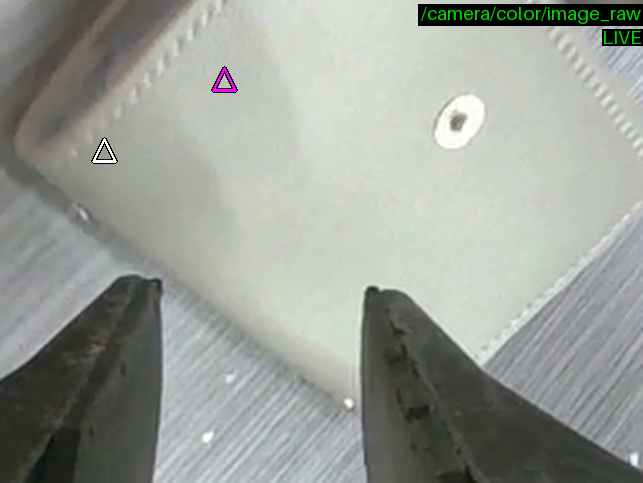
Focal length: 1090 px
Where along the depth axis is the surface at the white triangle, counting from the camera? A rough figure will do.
16 cm

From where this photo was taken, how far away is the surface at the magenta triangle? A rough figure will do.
16 cm

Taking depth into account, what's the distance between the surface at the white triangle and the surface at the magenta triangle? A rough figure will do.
2 cm

